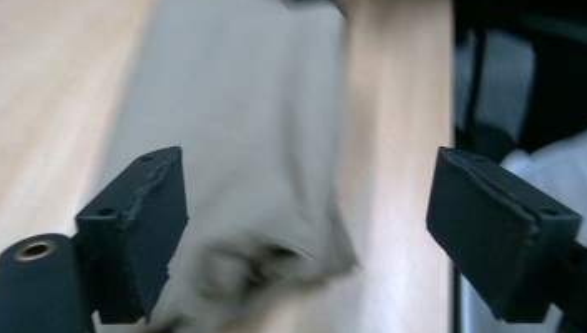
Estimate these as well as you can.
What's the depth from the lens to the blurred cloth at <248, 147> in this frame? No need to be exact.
Its depth is about 21 cm.
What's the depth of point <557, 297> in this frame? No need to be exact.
Its depth is about 7 cm.
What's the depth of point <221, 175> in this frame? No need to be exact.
Its depth is about 20 cm.
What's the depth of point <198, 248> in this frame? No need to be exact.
Its depth is about 17 cm.
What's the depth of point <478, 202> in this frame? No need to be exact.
Its depth is about 8 cm.
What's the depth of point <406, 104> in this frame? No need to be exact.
Its depth is about 25 cm.
